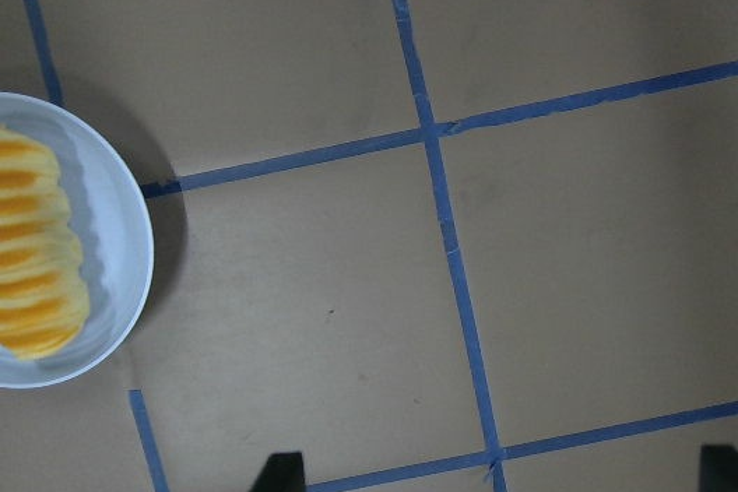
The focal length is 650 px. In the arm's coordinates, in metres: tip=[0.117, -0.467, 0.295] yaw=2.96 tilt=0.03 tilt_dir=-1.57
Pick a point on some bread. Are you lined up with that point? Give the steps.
Bread: at (45, 302)
Where the gripper would land: (471, 283)
Offset right in the image ~ -0.280 m
Offset up in the image ~ -0.003 m
Image right, in the arm's axes = (cos(yaw), sin(yaw)) = (cos(2.96), sin(2.96)) = (-0.984, 0.181)
Image up, in the arm's axes = (-sin(yaw), cos(yaw)) = (-0.181, -0.984)
Move = offset right * image right + offset up * image up = -0.280 * (-0.984, 0.181) + (-0.003) * (-0.181, -0.984) = (0.276, -0.048) m
Target = tip + move = (0.117, -0.467) + (0.276, -0.048) = (0.393, -0.515) m
Distance to move = sqrt(0.276**2 + (-0.048)**2) = 0.280 m
Lined up (within 0.02 m)? 0.280 >= 0.02, so no
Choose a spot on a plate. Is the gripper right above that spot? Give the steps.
Plate: at (109, 215)
Where the gripper would land: (471, 283)
Offset right in the image ~ -0.254 m
Offset up in the image ~ 0.053 m
Image right, in the arm's axes = (cos(yaw), sin(yaw)) = (cos(2.96), sin(2.96)) = (-0.984, 0.181)
Image up, in the arm's axes = (-sin(yaw), cos(yaw)) = (-0.181, -0.984)
Move = offset right * image right + offset up * image up = -0.254 * (-0.984, 0.181) + 0.053 * (-0.181, -0.984) = (0.240, -0.098) m
Target = tip + move = (0.117, -0.467) + (0.240, -0.098) = (0.357, -0.565) m
Distance to move = sqrt(0.240**2 + (-0.098)**2) = 0.259 m
Lined up (within 0.02 m)? 0.259 >= 0.02, so no
